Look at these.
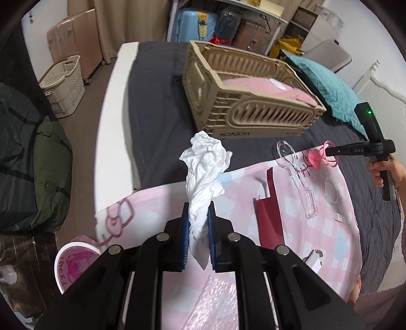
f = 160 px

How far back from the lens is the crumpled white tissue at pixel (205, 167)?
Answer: 133 millimeters.
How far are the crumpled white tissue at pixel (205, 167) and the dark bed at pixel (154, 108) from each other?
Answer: 194 millimeters.
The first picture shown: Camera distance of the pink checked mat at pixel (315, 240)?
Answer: 230 millimeters.
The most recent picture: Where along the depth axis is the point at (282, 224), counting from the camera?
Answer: 233 millimeters.
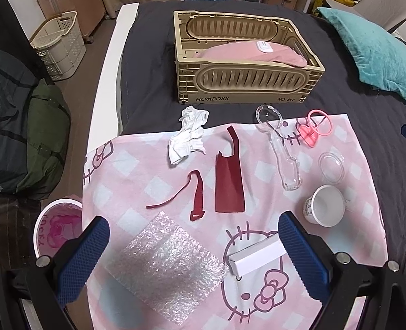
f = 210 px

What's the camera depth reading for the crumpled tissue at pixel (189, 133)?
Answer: 349 millimeters.
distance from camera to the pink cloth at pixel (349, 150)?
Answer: 393 millimeters.
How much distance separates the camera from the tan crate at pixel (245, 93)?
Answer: 395 millimeters.
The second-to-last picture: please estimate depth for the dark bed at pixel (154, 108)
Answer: 265 millimeters.
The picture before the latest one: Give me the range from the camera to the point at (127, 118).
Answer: 257 millimeters.
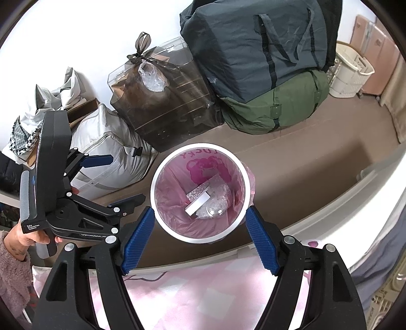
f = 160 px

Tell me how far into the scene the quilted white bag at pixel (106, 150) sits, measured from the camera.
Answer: 404 millimeters.
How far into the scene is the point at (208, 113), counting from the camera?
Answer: 619 millimeters.
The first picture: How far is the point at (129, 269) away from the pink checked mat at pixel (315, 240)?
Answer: 331 millimeters.
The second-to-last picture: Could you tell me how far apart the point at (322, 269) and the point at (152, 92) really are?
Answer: 410 millimeters.
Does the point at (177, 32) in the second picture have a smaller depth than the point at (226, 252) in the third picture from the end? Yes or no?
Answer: No.
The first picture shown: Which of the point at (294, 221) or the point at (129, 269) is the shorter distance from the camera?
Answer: The point at (129, 269).
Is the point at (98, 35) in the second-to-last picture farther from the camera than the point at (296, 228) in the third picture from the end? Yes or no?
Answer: Yes.
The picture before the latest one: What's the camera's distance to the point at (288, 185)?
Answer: 354 millimeters.
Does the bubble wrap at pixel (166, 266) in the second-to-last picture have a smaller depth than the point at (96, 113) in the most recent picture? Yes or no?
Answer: Yes.
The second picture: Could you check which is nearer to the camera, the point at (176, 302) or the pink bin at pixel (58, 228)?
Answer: The point at (176, 302).
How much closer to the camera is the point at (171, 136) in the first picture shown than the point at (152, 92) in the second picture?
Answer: 146 millimeters.
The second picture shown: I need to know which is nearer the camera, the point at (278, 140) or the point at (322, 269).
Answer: The point at (322, 269).
